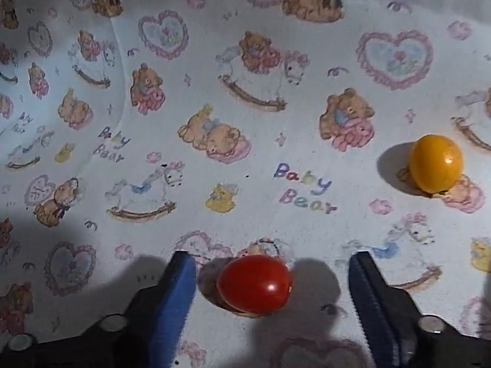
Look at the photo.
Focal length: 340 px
(1) Measuring how far the red tomato seen at (254, 284) is from the small yellow fruit seen at (434, 160), with the tape's end hooked on the red tomato seen at (254, 284), which way does the tape run across the photo: left or right? Return JSON.
Solution: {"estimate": "right"}
(2) Sorting by position in the frame with the highest in the image listed first, which of the red tomato seen at (254, 284) or the small yellow fruit seen at (434, 160) comes first? Return JSON.
Solution: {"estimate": "the small yellow fruit"}
(3) For a loop over y counting up from 0 in top-left-origin pixel coordinates, which is reached first, the red tomato seen at (254, 284) or the small yellow fruit seen at (434, 160)? Return JSON.
Solution: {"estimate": "the small yellow fruit"}
(4) To slide the small yellow fruit seen at (434, 160) toward the red tomato seen at (254, 284), which way do I push it, left or right, from the camera's view? Return JSON.
Solution: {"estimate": "left"}
